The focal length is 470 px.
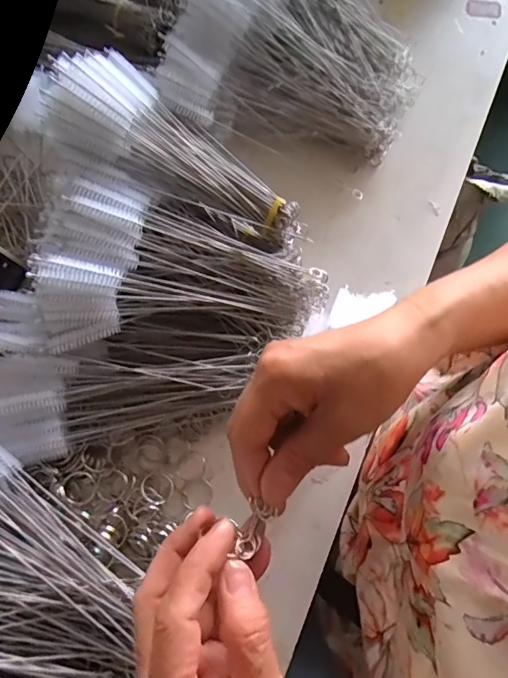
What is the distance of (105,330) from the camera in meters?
0.34

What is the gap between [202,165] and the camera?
36.5 centimetres

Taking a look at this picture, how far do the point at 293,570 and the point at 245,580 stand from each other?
0.15 meters

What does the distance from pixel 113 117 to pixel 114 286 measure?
0.12m

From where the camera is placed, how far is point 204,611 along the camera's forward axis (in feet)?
0.75

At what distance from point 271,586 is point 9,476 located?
20.4 cm

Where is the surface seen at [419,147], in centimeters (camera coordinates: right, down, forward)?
(16.3, -18.8, 45.8)

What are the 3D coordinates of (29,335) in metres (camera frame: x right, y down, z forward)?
(-0.163, -0.002, 0.339)

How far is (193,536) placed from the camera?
0.751 ft

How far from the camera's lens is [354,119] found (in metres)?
0.43

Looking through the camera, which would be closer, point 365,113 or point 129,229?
point 129,229

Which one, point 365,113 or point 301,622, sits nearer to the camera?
point 301,622

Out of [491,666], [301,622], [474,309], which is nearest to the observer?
[491,666]

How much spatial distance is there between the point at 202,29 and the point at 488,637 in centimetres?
46.9

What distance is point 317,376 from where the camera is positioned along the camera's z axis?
0.22 m

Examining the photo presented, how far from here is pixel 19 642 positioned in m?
0.30

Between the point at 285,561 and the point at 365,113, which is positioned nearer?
the point at 285,561

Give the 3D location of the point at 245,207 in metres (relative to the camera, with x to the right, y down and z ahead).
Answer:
(-0.007, -0.104, 0.369)

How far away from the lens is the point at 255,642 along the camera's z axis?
0.640 ft

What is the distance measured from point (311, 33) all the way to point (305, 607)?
47.9 cm

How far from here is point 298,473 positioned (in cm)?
23.3

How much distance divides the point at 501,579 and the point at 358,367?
104 millimetres

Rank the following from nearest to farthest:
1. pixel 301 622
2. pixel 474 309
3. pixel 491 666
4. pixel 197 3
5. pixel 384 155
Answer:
1. pixel 491 666
2. pixel 474 309
3. pixel 301 622
4. pixel 197 3
5. pixel 384 155
